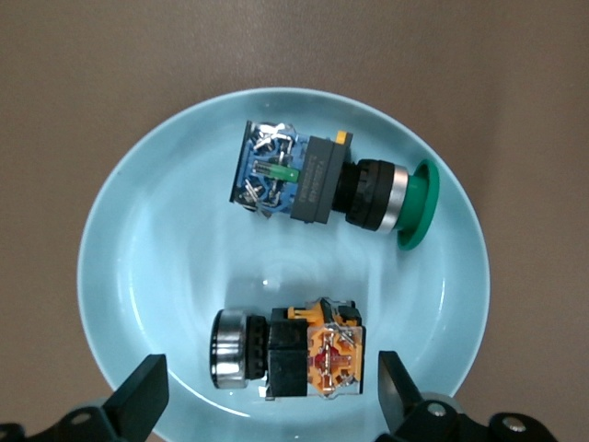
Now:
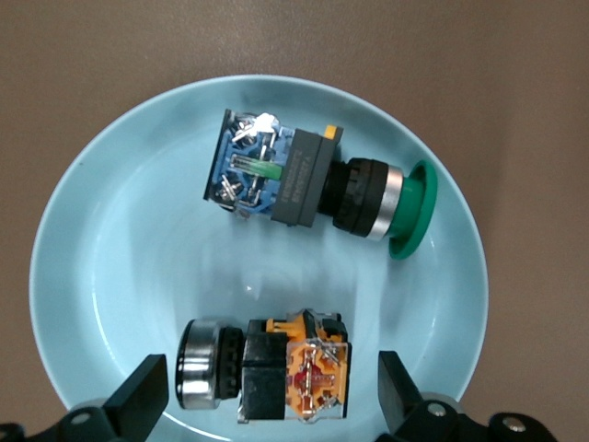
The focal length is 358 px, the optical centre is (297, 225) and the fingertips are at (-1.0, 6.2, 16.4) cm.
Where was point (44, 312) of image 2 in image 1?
[91, 306]
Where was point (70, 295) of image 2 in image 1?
[111, 290]
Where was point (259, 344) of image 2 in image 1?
[282, 329]
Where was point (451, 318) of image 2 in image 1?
[456, 302]
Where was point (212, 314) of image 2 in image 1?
[238, 304]
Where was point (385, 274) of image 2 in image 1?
[394, 264]
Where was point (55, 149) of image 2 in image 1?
[93, 160]
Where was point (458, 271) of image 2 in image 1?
[462, 259]
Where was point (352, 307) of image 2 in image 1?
[364, 294]
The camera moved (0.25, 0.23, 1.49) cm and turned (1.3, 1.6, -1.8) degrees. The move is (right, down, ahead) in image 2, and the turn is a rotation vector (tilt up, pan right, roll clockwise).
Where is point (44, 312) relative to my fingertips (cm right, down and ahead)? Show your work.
In image 1: (91, 306)
Lens distortion: small
With the camera's turn undone = (91, 306) rotated by (-1.3, -1.6, 1.8) degrees = (74, 309)
Parallax in x = 74 - 44 = 30 px
Pixels from centre = 74 - 297 = -223 px
Depth = (focal length * move right - pixels from centre * move ahead) / parallax = (358 * 0.25 - (-223) * 1.49) / 30 = (89.5 - (-332.27)) / 30 = 421.77 / 30 = 14.1 cm
Right of the camera ~ -10.1 cm
Down from the camera ~ 3.5 cm
Offset = (right, down, depth) - fingertips = (-10.1, 3.5, 14.1) - (-1.0, 6.2, 16.4) = (-9.1, -2.7, -2.3) cm
Would the fingertips close on that exact spot? no
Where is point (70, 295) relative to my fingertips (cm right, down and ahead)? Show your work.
In image 1: (111, 290)
Lens distortion: small
With the camera's turn undone = (111, 290) rotated by (-1.3, -1.6, 1.8) degrees = (95, 293)
Parallax in x = 95 - 70 = 25 px
Pixels from centre = 95 - 297 = -202 px
Depth = (focal length * move right - pixels from centre * move ahead) / parallax = (358 * 0.25 - (-202) * 1.49) / 25 = (89.5 - (-300.98)) / 25 = 390.48 / 25 = 15.6 cm
Right of the camera = (x - centre x) * depth / focal length = (70 - 297) * 15.6 / 358 = -9.9 cm
Down from the camera = (y - centre y) * depth / focal length = (295 - 225) * 15.6 / 358 = 3.1 cm
Offset = (right, down, depth) - fingertips = (-9.9, 3.1, 15.6) - (-1.0, 6.2, 16.4) = (-8.9, -3.1, -0.8) cm
Would the fingertips close on that exact spot? no
